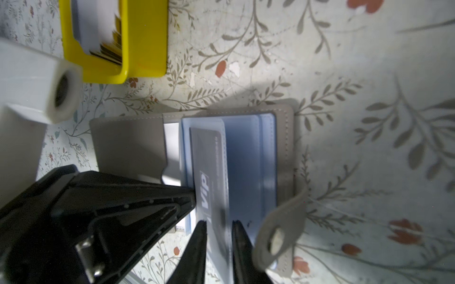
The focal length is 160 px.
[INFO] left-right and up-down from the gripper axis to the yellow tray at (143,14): 4.8 cm to the left, 10.9 cm up
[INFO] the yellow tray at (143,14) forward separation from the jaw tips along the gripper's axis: 6.6 cm
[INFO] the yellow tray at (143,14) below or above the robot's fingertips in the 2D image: above
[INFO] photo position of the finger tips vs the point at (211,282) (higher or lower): higher
